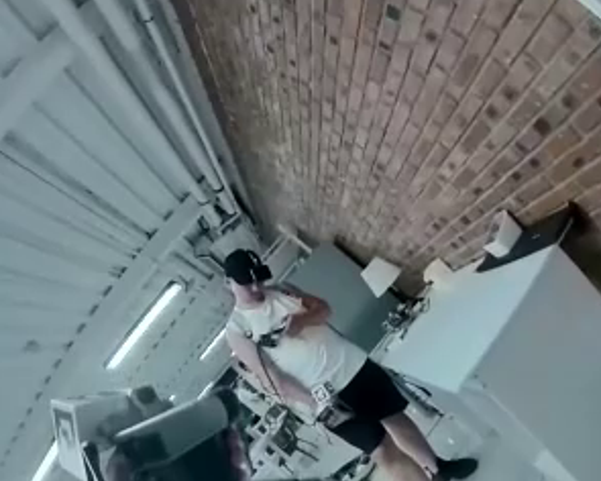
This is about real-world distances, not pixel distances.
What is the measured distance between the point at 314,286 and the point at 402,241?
0.781 meters

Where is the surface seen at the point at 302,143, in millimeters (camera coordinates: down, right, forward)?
(-519, 11, 1682)

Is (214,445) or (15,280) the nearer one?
(214,445)

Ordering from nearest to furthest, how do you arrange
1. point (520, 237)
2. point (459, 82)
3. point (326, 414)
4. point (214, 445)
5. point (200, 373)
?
point (214, 445), point (459, 82), point (520, 237), point (326, 414), point (200, 373)

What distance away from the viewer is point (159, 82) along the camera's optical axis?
156.2cm

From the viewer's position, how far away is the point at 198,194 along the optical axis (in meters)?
2.536

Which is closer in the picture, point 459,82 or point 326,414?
point 459,82

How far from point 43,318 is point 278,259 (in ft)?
7.273

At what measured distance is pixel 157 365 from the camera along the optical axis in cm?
380.2

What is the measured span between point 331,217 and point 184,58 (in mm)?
1325

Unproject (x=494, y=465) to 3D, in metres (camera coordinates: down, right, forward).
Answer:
(1.010, 0.952, 1.055)

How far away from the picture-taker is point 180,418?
162 mm

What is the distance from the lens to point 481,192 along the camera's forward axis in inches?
39.50

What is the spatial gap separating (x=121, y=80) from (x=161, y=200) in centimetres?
155.5

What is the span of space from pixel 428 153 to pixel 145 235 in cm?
264.1

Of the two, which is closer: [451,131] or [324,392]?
[451,131]

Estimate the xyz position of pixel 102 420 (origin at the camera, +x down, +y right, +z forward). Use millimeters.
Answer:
(137, -164, 193)

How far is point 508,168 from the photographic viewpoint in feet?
2.800

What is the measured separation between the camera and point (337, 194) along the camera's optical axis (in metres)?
1.848

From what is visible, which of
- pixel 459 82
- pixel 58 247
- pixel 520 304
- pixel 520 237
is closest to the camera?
pixel 520 304

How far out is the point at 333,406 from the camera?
1132 mm

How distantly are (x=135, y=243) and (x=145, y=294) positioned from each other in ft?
2.152

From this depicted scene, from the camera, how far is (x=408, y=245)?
5.472ft
